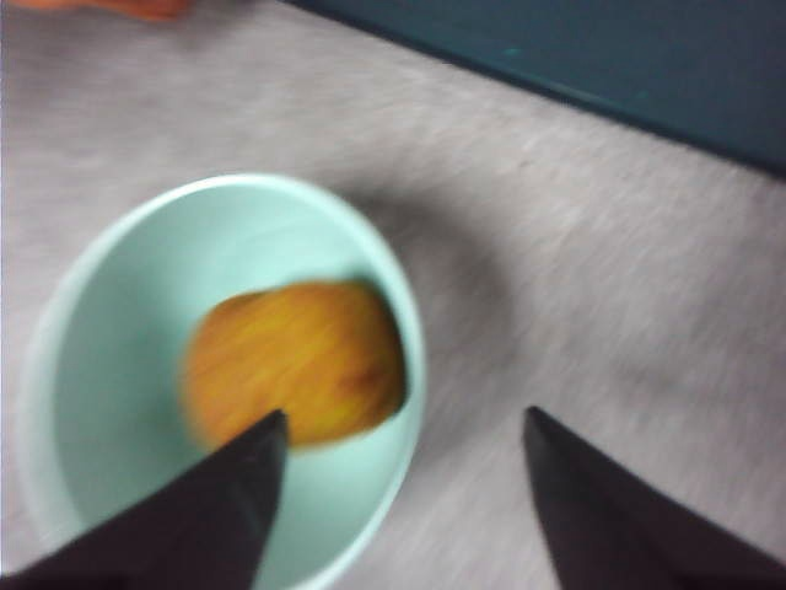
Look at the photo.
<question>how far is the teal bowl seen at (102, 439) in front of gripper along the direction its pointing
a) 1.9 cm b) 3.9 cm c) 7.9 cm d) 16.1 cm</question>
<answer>b)</answer>
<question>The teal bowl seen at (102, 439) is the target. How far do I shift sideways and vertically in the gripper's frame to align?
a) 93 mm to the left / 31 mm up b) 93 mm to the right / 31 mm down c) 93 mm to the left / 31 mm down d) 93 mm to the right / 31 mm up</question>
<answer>c)</answer>
